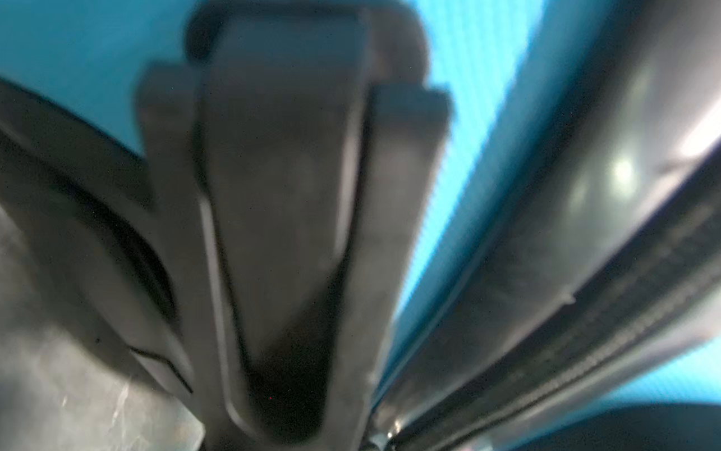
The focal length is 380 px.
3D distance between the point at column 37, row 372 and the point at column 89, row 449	3.5 cm
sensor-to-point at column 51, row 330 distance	7.5 cm
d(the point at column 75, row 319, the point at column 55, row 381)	1.4 cm
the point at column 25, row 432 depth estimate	6.9 cm
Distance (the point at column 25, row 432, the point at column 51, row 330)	2.0 cm
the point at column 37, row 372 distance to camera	7.1 cm
